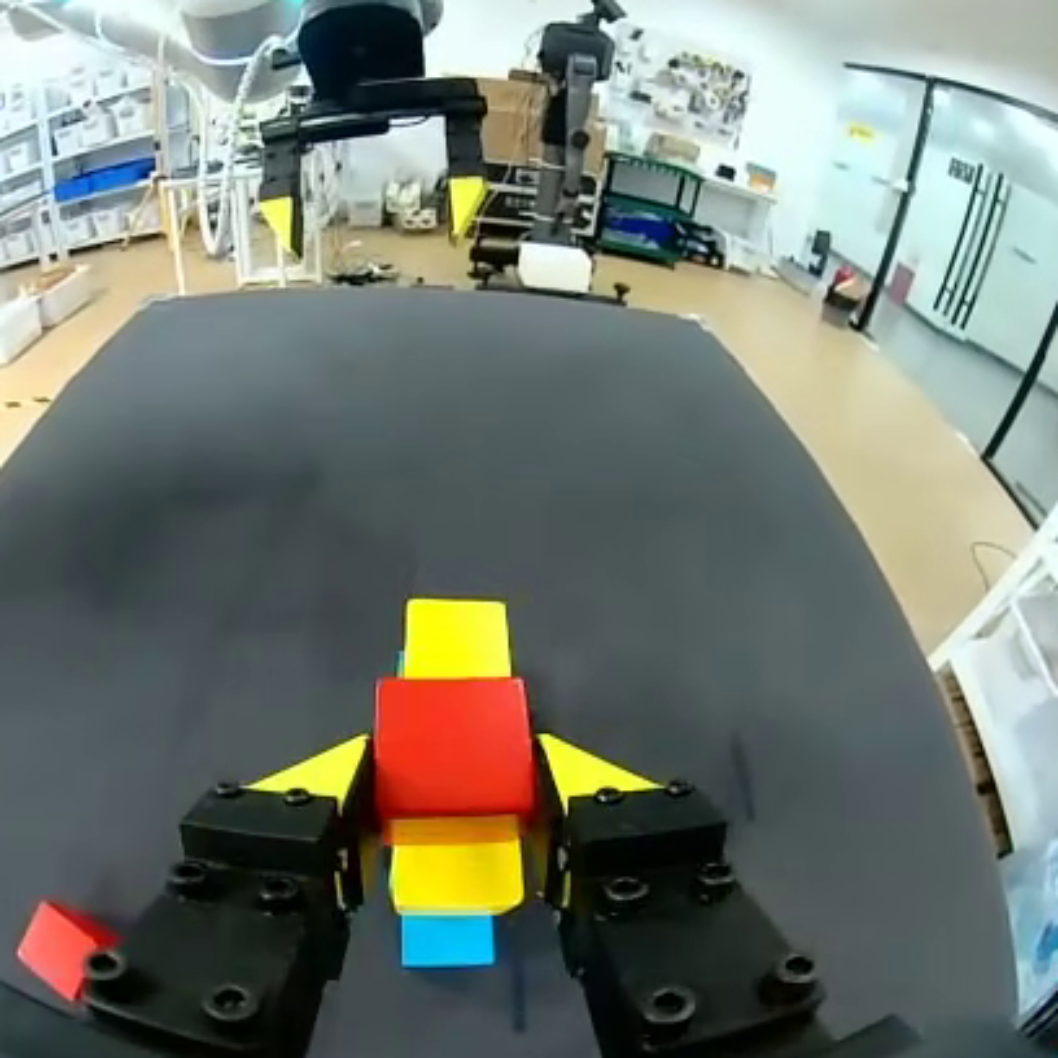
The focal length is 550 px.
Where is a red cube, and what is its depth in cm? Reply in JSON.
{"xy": [452, 737], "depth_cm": 9.9}
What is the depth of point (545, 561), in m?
0.303
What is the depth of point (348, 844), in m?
0.076
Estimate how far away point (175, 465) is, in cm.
33.0
